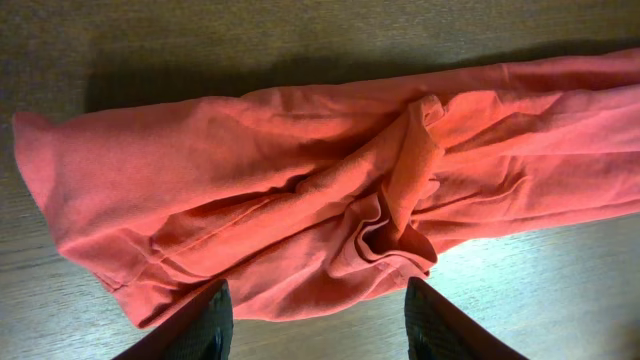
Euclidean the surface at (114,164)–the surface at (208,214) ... 5.2 centimetres
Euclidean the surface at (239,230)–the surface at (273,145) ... 5.2 centimetres
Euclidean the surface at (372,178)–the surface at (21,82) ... 19.5 centimetres
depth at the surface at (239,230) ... 18.3 centimetres
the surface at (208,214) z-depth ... 18.1 centimetres
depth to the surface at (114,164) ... 15.5 centimetres
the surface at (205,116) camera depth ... 16.4 centimetres
